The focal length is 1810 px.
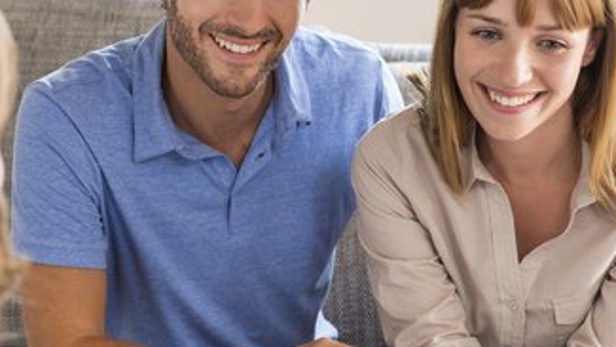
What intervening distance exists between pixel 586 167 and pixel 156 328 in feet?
1.92

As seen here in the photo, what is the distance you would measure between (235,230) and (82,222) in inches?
7.9

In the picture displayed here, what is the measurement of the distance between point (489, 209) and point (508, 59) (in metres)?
0.21

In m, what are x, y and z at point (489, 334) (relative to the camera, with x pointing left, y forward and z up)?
(-0.23, 2.29, -0.20)

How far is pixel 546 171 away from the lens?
7.45ft

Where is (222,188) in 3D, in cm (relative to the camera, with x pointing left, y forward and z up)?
(11, 230, -2)

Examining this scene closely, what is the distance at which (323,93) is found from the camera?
238cm

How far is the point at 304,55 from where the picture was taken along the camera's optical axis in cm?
240

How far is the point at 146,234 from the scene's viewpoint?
228 cm

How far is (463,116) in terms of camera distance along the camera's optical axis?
226cm

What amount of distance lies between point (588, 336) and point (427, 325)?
0.64ft

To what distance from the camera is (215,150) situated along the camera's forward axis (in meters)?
2.30

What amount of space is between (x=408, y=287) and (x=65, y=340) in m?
0.43

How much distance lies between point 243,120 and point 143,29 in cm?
44

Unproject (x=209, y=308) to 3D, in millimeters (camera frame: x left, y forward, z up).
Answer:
(126, 2307, -172)

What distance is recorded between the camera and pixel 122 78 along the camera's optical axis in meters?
2.33

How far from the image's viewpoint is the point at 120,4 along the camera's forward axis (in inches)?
108

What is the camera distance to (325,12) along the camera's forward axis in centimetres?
436
